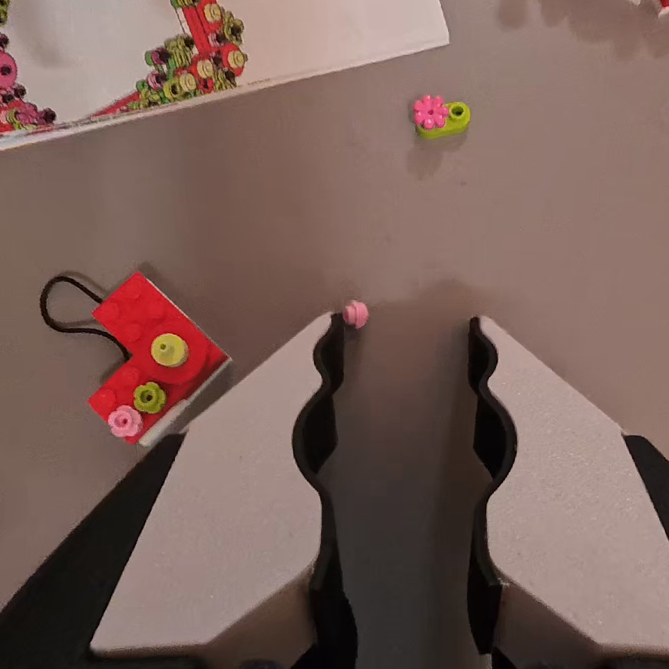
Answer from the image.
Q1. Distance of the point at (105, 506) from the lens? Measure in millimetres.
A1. 85 millimeters, roughly.

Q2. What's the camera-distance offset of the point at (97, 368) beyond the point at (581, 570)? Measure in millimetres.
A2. Estimated 97 millimeters.

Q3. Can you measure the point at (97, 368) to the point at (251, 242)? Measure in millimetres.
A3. roughly 54 millimeters

